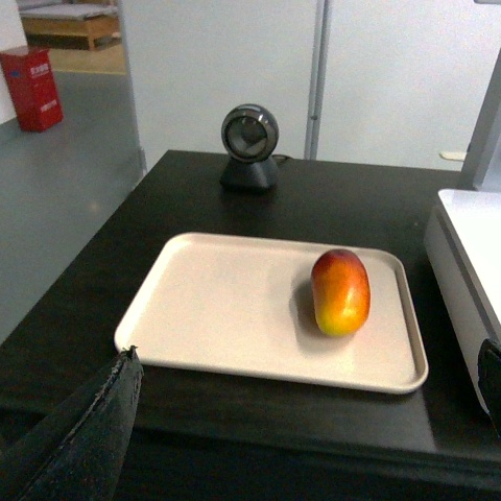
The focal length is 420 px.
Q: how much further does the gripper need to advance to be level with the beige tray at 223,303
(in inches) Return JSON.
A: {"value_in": 11.9}
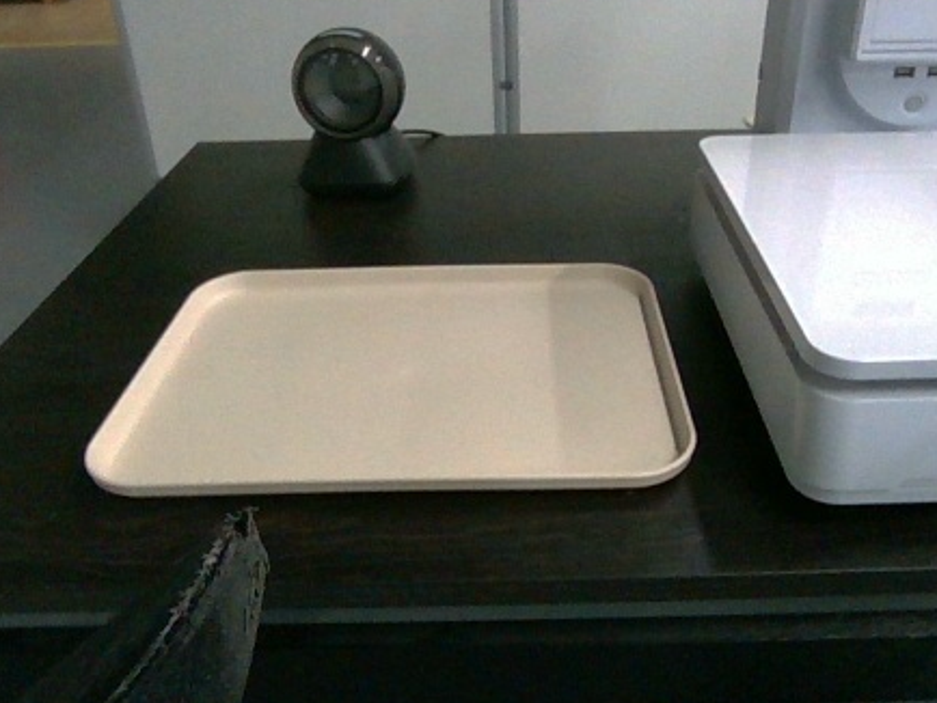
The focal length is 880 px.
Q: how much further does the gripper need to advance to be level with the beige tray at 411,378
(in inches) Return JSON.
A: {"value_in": 13.3}
